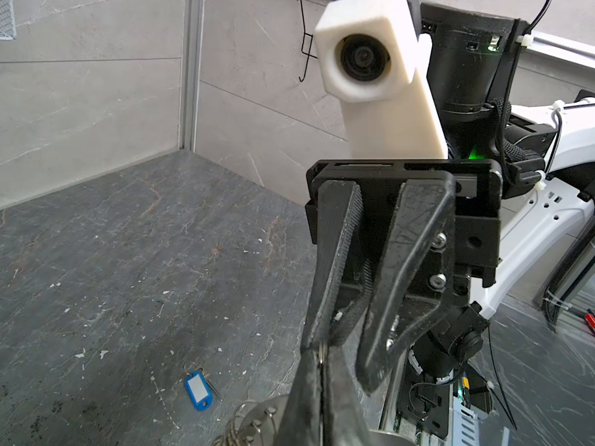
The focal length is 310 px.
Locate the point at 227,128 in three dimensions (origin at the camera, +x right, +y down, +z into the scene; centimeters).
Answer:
(-19.8, -25.7, 90.2)

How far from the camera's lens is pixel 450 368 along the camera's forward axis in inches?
18.67

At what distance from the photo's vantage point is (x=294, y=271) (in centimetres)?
62.6

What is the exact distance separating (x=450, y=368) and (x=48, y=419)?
0.505 metres

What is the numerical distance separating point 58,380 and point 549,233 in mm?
620

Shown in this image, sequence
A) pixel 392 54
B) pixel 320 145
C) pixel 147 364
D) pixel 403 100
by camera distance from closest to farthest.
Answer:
pixel 392 54, pixel 403 100, pixel 147 364, pixel 320 145

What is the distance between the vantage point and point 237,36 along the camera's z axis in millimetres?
772

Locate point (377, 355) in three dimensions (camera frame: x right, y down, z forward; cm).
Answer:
(2.7, 4.0, 10.5)

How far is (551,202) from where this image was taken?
0.377 m

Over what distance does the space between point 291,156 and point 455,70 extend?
68.9cm

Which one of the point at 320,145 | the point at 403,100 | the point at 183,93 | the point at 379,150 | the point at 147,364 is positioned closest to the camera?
the point at 403,100

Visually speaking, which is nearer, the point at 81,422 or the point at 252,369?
the point at 81,422

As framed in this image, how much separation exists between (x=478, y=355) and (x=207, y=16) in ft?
3.066

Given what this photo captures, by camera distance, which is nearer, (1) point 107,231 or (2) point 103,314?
(2) point 103,314

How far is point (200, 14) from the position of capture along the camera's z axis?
78.3 cm

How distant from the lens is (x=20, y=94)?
1.867 ft

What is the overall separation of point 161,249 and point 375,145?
533mm

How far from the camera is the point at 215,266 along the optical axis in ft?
1.956

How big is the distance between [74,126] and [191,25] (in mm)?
360

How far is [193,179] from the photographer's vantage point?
0.804 meters

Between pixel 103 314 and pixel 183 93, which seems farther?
pixel 183 93

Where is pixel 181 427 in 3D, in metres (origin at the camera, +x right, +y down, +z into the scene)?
(-0.130, 0.216, 0.392)

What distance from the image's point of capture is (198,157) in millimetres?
905
